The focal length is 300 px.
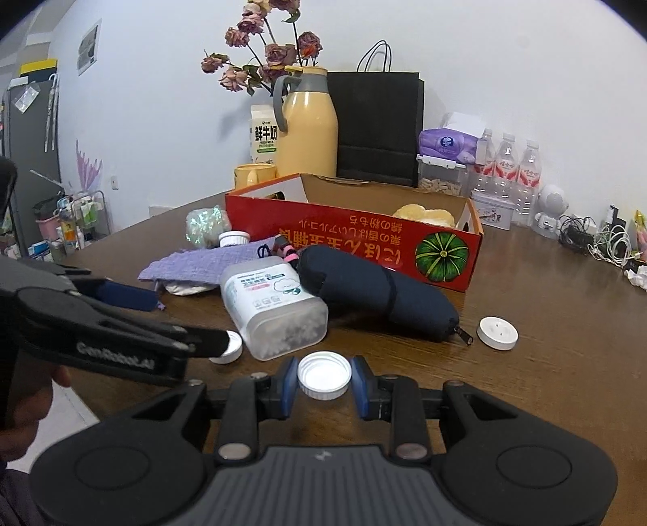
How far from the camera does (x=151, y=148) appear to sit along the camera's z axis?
1119mm

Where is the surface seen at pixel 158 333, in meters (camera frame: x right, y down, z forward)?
(-0.077, 0.019, 0.124)

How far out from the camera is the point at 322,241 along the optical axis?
0.356 m

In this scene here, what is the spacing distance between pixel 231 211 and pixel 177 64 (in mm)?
1071

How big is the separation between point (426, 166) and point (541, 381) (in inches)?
21.31

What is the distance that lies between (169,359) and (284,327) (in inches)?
4.14

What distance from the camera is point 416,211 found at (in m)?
0.416

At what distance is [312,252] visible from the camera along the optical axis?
0.239 meters

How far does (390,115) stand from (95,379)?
0.718 metres

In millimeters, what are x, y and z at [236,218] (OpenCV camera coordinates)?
(-119, -100, 388)

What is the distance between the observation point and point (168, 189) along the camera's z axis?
117.6 cm

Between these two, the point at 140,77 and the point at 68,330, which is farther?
the point at 140,77

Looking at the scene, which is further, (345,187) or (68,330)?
(345,187)

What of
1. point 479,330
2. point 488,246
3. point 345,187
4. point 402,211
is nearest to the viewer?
point 479,330

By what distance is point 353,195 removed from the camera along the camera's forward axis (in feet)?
1.776

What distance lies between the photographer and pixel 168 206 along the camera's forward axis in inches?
48.16

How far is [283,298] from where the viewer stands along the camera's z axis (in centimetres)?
21.7

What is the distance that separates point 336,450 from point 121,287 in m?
0.221

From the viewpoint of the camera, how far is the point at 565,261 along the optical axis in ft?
1.467

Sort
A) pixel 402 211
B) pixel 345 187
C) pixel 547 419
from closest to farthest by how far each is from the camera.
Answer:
pixel 547 419 → pixel 402 211 → pixel 345 187

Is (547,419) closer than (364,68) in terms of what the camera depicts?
Yes

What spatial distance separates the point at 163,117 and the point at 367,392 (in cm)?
140.4

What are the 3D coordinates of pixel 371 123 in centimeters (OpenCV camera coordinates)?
(11.1, -40.1, 63.1)
